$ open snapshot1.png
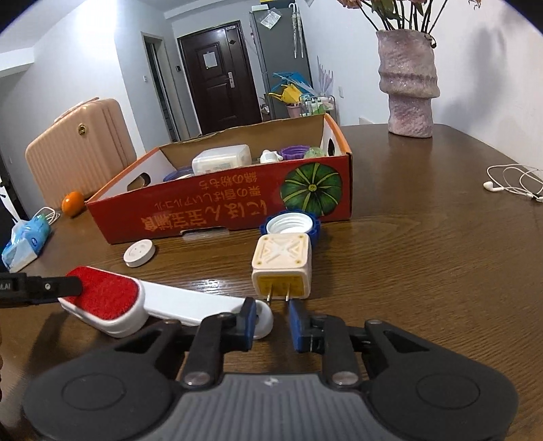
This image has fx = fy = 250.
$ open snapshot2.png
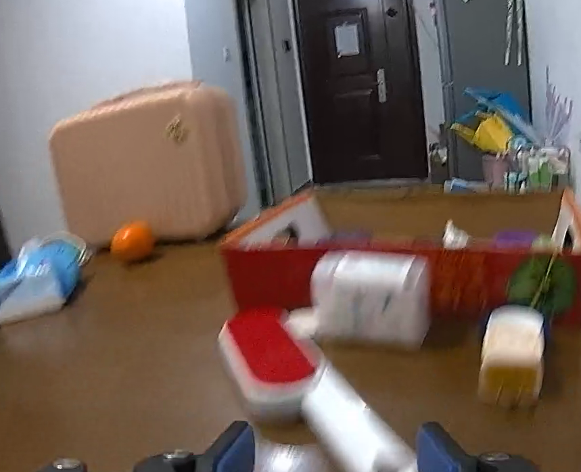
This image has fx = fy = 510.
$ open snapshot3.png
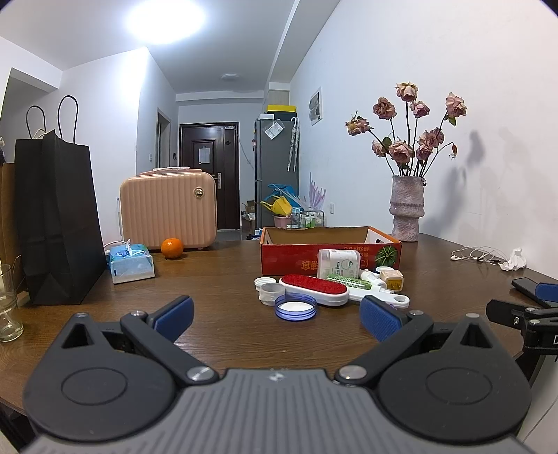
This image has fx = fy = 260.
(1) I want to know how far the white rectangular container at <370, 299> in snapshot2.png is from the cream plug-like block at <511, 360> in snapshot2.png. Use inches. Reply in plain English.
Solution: They're about 4.7 inches apart.
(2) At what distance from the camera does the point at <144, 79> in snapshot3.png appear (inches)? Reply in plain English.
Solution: Somewhere near 98.4 inches.
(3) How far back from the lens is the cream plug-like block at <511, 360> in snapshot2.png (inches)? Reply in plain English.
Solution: It's about 11.2 inches away.
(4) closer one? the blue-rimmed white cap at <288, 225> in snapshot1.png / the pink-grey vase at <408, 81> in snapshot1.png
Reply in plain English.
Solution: That would be the blue-rimmed white cap.
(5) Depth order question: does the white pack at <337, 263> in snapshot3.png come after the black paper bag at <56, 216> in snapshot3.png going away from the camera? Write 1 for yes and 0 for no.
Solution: 1
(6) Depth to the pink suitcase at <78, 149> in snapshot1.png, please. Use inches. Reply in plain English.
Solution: About 17.4 inches from the camera.
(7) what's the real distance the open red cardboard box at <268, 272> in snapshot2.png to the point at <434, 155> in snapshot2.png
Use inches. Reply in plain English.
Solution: The distance is about 166.9 inches.
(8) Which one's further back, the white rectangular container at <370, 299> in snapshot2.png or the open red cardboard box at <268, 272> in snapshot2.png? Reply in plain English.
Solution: The open red cardboard box, it's more distant.
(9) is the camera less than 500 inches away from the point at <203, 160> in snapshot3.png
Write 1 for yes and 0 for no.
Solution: 1
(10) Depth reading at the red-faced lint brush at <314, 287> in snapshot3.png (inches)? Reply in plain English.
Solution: I'd say 17.2 inches.
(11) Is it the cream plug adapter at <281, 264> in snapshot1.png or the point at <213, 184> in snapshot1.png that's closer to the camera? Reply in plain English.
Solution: The cream plug adapter at <281, 264> in snapshot1.png is nearer.
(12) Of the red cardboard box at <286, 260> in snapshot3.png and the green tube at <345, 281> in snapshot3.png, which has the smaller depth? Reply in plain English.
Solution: It's the green tube.
